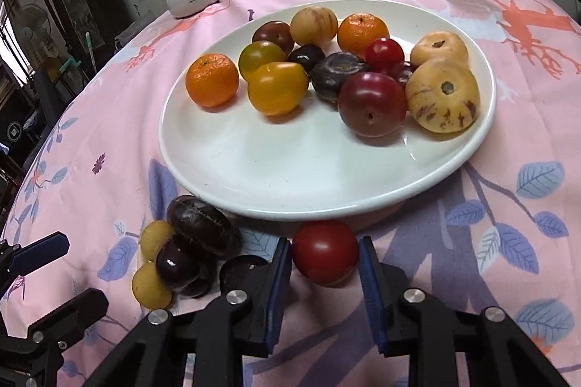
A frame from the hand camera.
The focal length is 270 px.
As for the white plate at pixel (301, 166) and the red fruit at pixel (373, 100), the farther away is the white plate.
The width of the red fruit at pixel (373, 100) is 4.0cm.
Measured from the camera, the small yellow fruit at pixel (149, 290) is 11.7cm away.
